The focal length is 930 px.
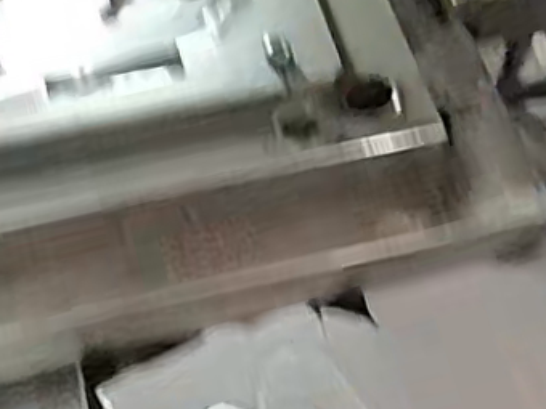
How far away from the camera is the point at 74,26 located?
1.608 ft

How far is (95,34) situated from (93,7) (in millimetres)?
21

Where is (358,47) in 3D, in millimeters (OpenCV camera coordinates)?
(45, -83, 485)

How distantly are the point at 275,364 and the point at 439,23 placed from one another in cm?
22.6

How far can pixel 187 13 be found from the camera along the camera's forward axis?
49.4 cm

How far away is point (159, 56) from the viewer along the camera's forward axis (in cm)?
47.5

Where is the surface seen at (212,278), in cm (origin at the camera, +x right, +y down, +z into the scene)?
(-3.2, 3.8, 49.2)

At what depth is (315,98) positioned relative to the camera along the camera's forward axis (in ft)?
1.51

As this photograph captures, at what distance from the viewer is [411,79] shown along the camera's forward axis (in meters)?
0.47

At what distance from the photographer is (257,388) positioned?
19.61 inches

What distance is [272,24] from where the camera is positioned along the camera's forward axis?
1.590 ft

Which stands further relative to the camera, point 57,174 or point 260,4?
point 260,4

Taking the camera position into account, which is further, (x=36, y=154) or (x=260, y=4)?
(x=260, y=4)

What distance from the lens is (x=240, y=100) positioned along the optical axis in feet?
1.52

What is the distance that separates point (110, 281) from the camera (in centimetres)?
48.0

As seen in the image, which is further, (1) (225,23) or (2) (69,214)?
(1) (225,23)

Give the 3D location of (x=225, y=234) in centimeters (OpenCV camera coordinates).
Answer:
(-2.4, 1.5, 47.4)

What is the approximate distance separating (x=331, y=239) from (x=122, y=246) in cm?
10.9

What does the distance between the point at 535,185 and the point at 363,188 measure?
0.326 feet

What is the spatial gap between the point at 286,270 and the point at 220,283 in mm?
35

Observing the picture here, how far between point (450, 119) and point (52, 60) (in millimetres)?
221
